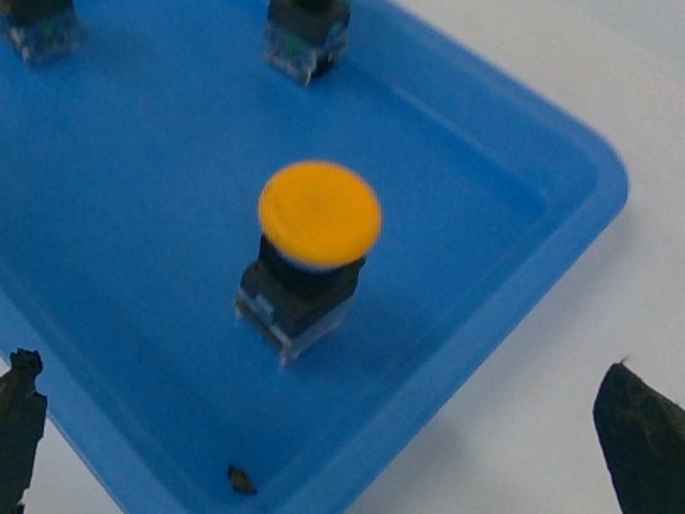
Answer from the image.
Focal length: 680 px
Find the true width of the yellow button at 320,213. Measure in mm. Answer: approximately 37 mm
What's the 3D distance the shallow blue tray at 75,193 to the yellow button at 320,213 in mm? Answer: approximately 134 mm
Which is the closer of the two, the yellow button at 320,213 or the shallow blue tray? Answer: the yellow button
